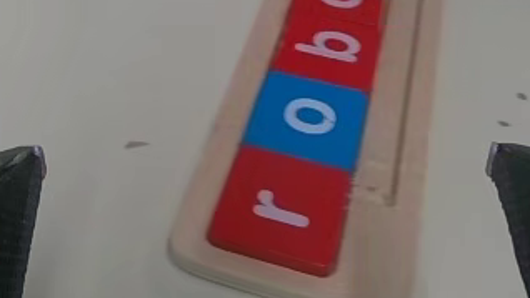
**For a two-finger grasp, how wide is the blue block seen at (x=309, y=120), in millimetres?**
Roughly 29 mm.

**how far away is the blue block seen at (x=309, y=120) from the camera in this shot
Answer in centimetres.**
17.5 cm, roughly.

